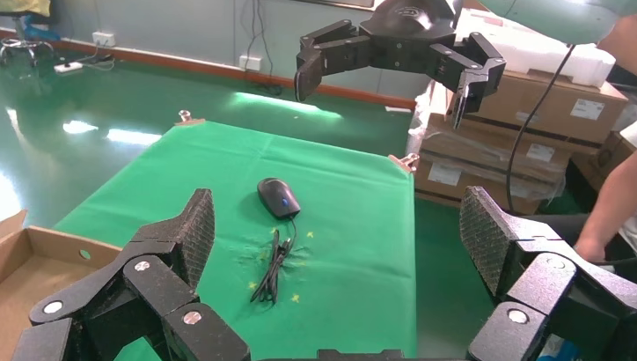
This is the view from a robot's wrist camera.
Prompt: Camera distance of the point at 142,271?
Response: ~4.0 inches.

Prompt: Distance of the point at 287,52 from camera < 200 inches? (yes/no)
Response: Yes.

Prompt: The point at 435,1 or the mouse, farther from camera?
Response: The mouse.

